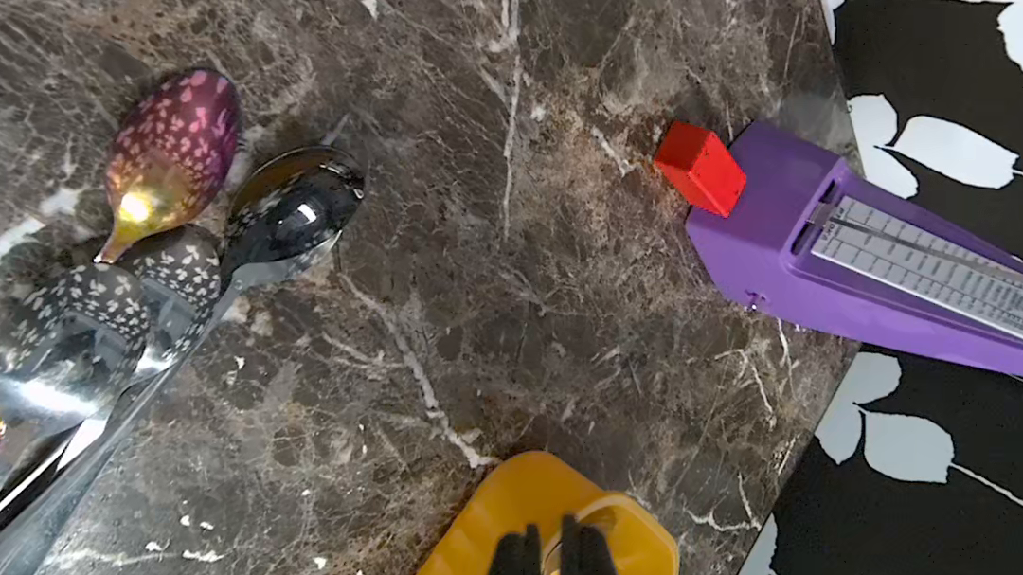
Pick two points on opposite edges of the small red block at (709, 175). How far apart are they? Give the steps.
Real size ≈ 6.2 cm
Edge pixels: (667, 133), (736, 202)
Size in the image = √((736 - 667)² + (202 - 133)²) = 98 px
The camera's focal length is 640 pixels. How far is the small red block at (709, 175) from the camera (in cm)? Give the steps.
Depth = focal length · real size / size in the image = 640 · 6.2 / 98 = 40.5 cm
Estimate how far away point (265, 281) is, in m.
0.247
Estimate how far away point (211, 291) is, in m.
0.238
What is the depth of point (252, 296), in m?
0.250
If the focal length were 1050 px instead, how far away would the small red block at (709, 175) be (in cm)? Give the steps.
Depth = focal length · real size / size in the image = 1050 · 6.2 / 98 = 66.4 cm
